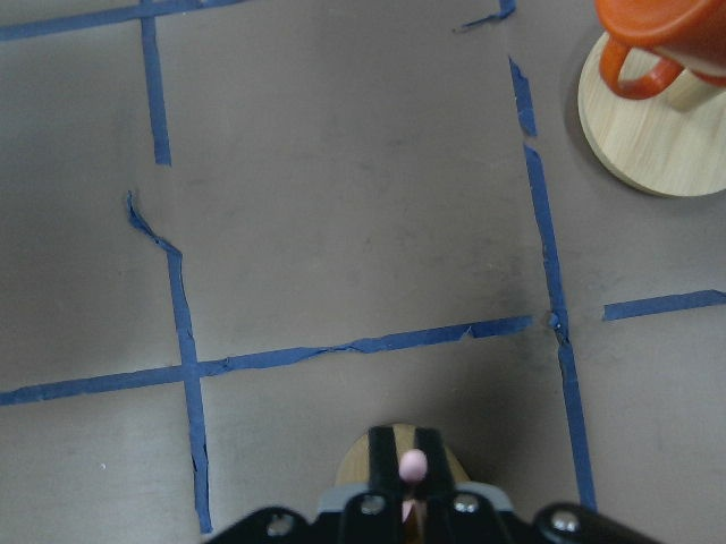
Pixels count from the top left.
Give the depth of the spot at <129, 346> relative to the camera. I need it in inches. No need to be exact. The spot at <129, 346> sits about 13 in away.
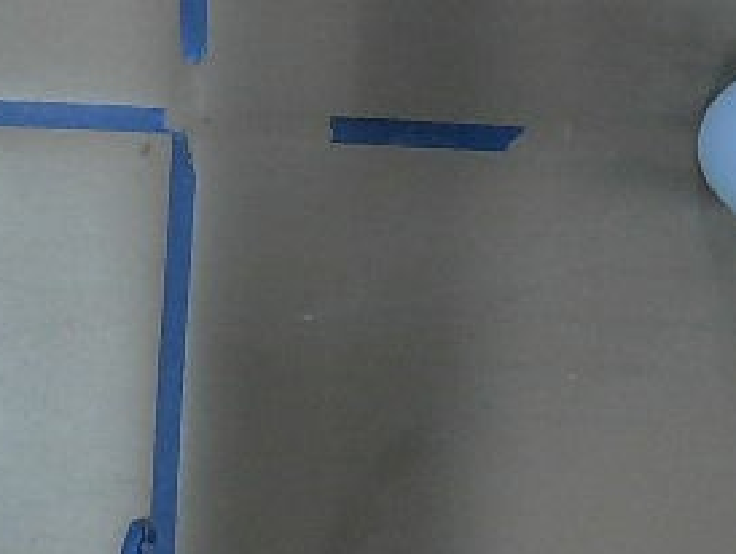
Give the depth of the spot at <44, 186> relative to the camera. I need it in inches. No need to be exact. The spot at <44, 186> sits about 18 in away.
